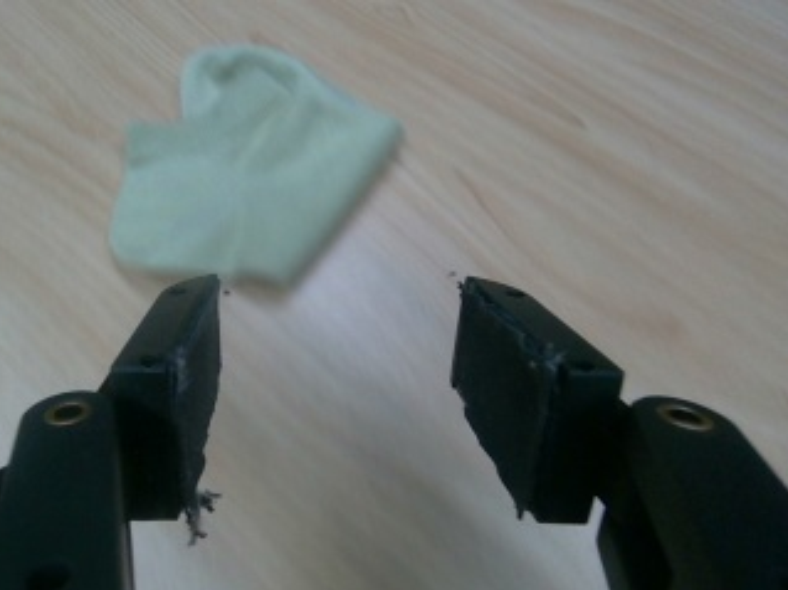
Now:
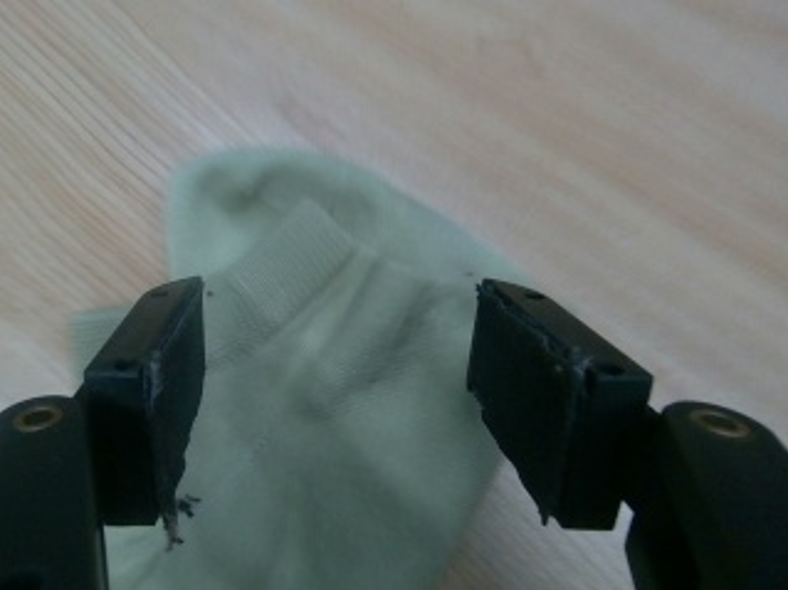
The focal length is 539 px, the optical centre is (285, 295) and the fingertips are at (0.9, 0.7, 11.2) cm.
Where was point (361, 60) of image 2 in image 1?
[302, 14]
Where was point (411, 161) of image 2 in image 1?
[326, 66]
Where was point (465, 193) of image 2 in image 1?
[357, 83]
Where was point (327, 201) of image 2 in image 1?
[273, 74]
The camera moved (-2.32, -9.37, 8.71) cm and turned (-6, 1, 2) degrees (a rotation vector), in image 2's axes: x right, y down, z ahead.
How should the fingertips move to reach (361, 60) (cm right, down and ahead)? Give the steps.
Same point in image 1: (302, 14)
Lens distortion: small
Corrected for the turn = (302, 14) rotated by (6, -1, -2) degrees = (282, -62)
Disparity in y = -62 − 60 = -122 px
Pixels from centre = -62 − 295 = -357 px
Depth = (focal length × move down − pixels from centre × move ahead) / disparity = (539 × (-9.37) − (-357) × 8.71) / (-122) = (-5050.43 − (-3109.47)) / (-122) = -1940.96 / (-122) = 15.9 cm
Right of the camera = (x − centre x) × depth / focal length = (361 − 285) × 15.9 / 539 = 2.2 cm
Down from the camera = (y − centre y) × depth / focal length = (60 − 295) × 15.9 / 539 = -6.9 cm
Offset = (right, down, depth) − fingertips = (2.2, -6.9, 15.9) − (0.9, 0.7, 11.2) = (1.3, -7.6, 4.7) cm
If I closed now, would that point be between the fingertips? no
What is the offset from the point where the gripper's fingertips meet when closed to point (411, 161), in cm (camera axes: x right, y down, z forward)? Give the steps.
Same point in image 1: (326, 66)
Lens distortion: small
Corrected for the turn = (326, 66) rotated by (6, -1, -2) degrees = (309, -5)
Disparity in y = -5 − 161 = -166 px
Pixels from centre = -5 − 295 = -300 px
Depth = (focal length × move down − pixels from centre × move ahead) / disparity = (539 × (-9.37) − (-300) × 8.71) / (-166) = (-5050.43 − (-2613)) / (-166) = -2437.43 / (-166) = 14.7 cm
Right of the camera = (x − centre x) × depth / focal length = (411 − 285) × 14.7 / 539 = 3.4 cm
Down from the camera = (y − centre y) × depth / focal length = (161 − 295) × 14.7 / 539 = -3.7 cm
Offset = (right, down, depth) − fingertips = (3.4, -3.7, 14.7) − (0.9, 0.7, 11.2) = (2.5, -4.4, 3.5) cm
If I closed now, would that point be between the fingertips? no
